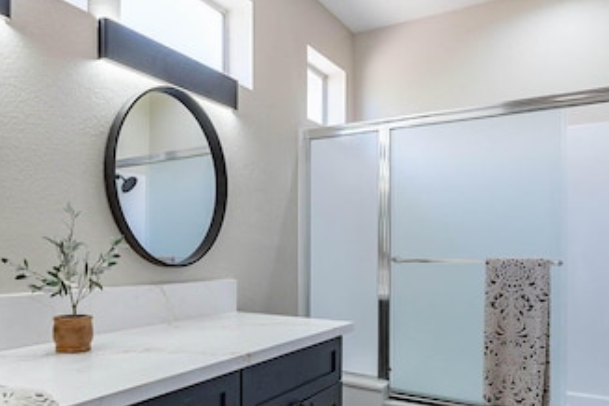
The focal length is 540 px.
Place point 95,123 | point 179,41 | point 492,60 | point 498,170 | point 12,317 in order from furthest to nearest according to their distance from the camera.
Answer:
1. point 492,60
2. point 498,170
3. point 179,41
4. point 95,123
5. point 12,317

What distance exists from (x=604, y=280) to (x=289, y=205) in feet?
5.94

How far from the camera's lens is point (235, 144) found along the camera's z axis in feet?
8.59

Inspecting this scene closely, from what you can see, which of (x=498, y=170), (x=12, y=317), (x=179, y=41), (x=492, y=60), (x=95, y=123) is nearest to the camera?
(x=12, y=317)

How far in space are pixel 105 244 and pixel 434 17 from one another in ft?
9.46

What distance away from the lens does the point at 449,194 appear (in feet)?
9.75

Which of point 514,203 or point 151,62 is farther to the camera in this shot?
point 514,203

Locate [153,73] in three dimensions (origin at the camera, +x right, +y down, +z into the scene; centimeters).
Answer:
(-59, -49, 205)

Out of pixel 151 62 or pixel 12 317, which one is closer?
pixel 12 317

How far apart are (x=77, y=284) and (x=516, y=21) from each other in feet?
10.3

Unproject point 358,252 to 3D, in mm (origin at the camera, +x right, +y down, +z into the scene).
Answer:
(277, 284, 3125)

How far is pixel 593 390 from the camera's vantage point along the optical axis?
333cm

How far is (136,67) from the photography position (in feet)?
6.43

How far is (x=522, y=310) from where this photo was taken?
8.84ft

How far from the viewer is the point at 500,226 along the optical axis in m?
2.86

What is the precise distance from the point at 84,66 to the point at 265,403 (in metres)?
1.24

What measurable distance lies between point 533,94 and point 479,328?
1.55m

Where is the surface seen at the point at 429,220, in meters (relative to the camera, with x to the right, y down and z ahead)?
(0.62, 0.10, 3.00)

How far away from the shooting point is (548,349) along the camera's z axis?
2.65 meters

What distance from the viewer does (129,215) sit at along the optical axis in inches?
75.4

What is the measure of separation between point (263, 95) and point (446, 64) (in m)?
1.50

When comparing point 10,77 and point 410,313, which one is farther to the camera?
point 410,313

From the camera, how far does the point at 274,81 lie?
9.78 ft
